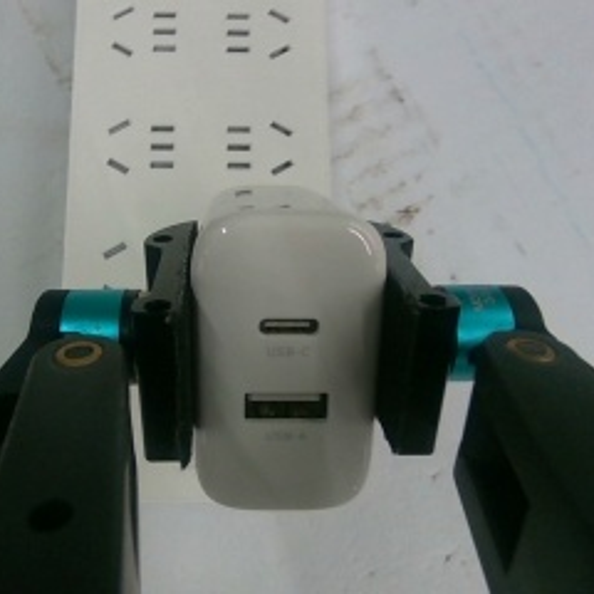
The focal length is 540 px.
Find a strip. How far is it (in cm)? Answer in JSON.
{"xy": [201, 100], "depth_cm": 18.1}
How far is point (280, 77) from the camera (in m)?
0.183
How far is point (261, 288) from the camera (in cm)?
9.3
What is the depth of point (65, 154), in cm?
20.7
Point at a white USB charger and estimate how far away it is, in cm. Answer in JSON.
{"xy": [288, 360], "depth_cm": 9.6}
